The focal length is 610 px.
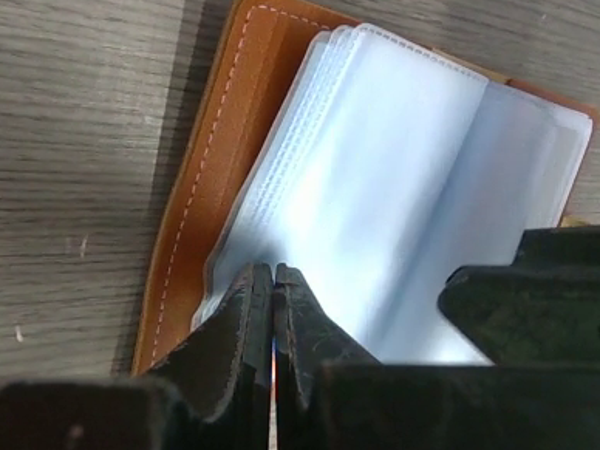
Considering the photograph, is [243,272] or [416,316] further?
[416,316]

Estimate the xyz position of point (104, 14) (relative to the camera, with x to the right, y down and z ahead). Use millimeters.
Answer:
(-37, -40, 113)

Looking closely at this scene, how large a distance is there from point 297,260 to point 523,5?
104mm

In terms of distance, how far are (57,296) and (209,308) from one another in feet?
0.118

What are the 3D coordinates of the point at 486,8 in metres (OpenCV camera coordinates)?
(0.053, -0.061, 0.171)

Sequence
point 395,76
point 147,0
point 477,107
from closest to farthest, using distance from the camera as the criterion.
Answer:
point 147,0
point 395,76
point 477,107

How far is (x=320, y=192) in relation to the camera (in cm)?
14.8

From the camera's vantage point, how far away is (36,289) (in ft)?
0.410

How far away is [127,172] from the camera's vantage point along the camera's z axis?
127mm

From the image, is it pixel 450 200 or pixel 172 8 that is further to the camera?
pixel 450 200

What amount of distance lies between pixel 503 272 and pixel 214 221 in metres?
0.067

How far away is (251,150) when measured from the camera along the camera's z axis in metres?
0.139

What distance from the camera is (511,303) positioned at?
135 millimetres

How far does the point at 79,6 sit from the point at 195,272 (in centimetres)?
6.5

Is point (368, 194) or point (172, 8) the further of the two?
point (368, 194)

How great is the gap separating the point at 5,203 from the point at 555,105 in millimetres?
157

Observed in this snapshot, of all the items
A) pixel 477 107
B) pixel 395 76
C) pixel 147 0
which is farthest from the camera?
pixel 477 107

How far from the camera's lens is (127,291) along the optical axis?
0.138m

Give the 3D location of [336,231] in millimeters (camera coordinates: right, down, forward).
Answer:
(9, 1, 154)

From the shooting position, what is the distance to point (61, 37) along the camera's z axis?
110mm

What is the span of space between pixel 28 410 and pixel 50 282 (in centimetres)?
10.1

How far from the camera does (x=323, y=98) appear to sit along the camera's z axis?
0.138 m

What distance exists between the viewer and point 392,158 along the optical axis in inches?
6.04
